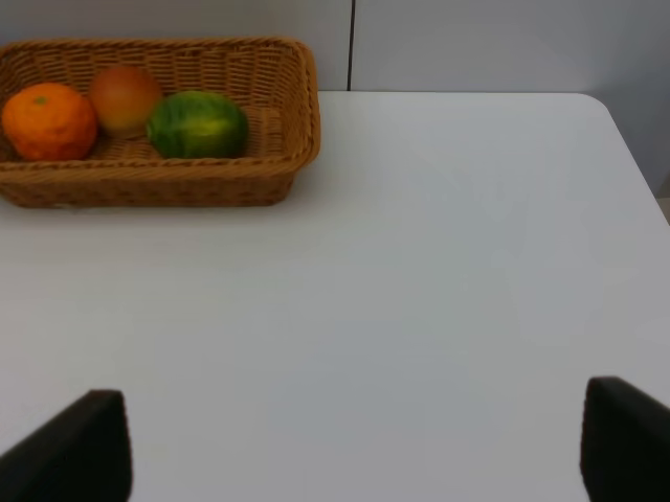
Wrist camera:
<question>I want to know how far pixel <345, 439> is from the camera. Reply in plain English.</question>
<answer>About 15.7 inches from the camera.</answer>
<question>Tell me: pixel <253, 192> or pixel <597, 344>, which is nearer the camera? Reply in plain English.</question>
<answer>Pixel <597, 344> is closer.</answer>
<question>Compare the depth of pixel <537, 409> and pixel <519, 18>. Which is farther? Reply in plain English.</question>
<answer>Pixel <519, 18> is deeper.</answer>
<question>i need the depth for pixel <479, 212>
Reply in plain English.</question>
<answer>The depth is 21.7 inches.</answer>
